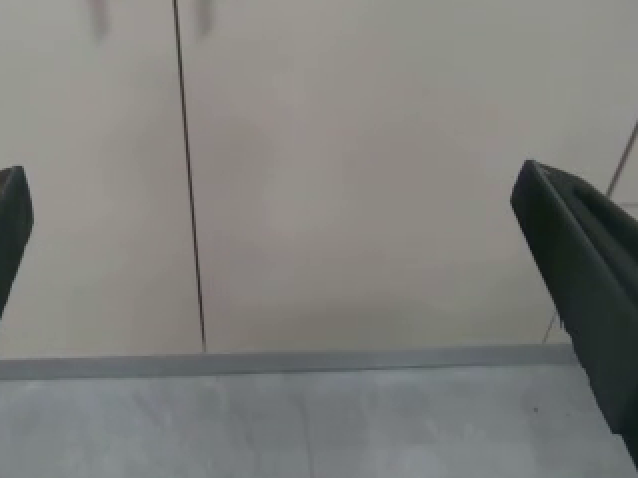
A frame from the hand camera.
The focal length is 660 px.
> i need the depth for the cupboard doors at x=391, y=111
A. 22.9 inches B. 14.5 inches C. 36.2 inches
A
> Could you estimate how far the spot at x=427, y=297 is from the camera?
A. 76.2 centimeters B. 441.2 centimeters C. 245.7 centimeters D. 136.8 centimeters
A
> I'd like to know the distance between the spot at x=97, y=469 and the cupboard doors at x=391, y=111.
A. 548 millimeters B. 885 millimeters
A
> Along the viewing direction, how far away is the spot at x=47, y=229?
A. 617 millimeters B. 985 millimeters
A
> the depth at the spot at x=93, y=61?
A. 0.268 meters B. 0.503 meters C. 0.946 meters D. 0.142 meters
B
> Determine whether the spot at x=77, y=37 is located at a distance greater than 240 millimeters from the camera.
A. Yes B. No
A
